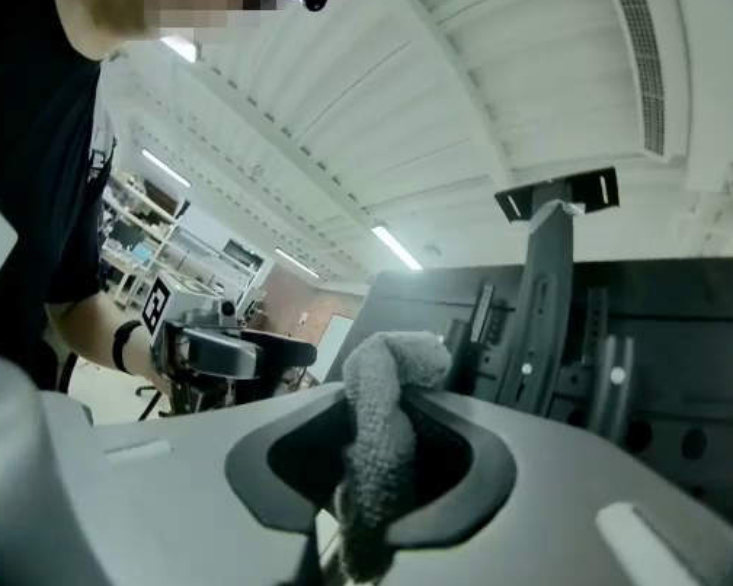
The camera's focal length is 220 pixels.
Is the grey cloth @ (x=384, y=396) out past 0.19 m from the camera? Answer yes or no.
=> No.
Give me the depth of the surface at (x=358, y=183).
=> It's roughly 222.0 cm from the lens.
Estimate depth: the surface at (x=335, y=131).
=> About 166.8 cm.
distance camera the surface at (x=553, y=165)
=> It's 104.0 cm away.
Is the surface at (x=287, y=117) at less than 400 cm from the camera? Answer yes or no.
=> Yes.
